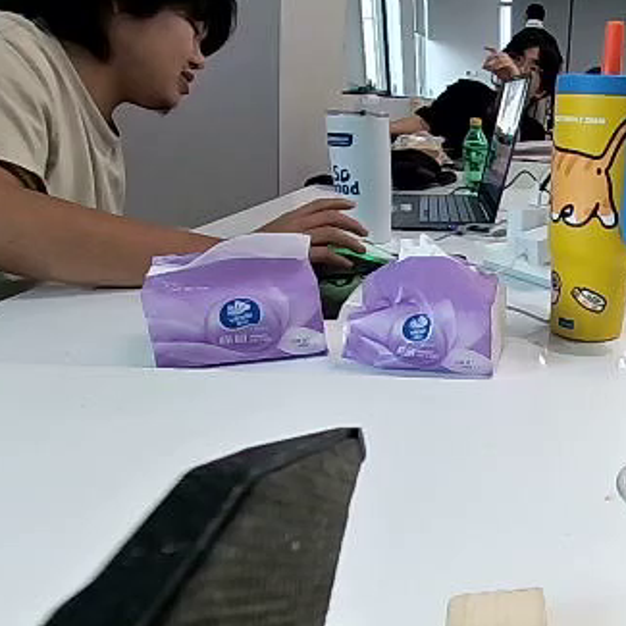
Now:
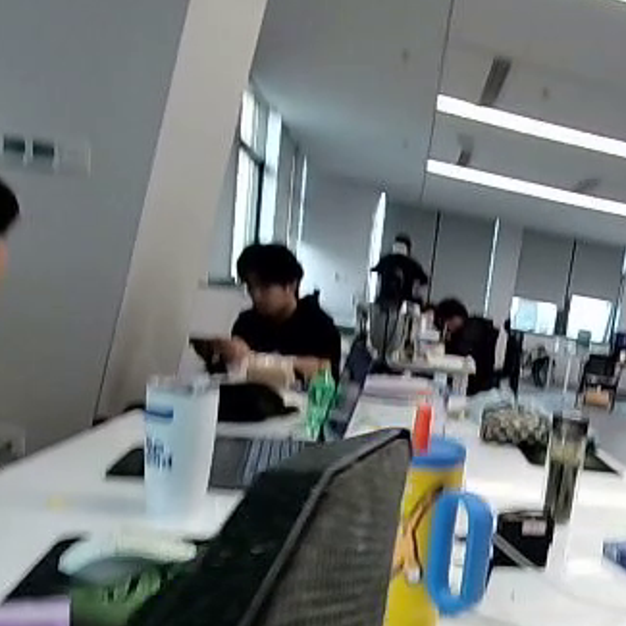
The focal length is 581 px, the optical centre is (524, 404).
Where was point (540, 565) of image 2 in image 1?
out of view
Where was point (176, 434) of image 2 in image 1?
[358, 158]
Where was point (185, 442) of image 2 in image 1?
[367, 168]
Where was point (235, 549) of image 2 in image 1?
on the gripper
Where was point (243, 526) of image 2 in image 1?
on the gripper
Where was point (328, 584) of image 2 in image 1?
on the gripper
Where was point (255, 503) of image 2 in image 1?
on the gripper
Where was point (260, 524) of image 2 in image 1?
on the gripper
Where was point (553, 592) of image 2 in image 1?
out of view
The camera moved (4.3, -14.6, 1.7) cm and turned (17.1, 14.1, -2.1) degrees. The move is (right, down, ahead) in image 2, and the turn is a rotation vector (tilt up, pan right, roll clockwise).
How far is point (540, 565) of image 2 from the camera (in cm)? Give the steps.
In image 1: out of view, so can't triangulate
Depth ≈ 79.0 cm
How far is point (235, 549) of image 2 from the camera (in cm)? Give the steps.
In image 1: it moves with the camera, so can't triangulate
Depth ≈ 6.1 cm
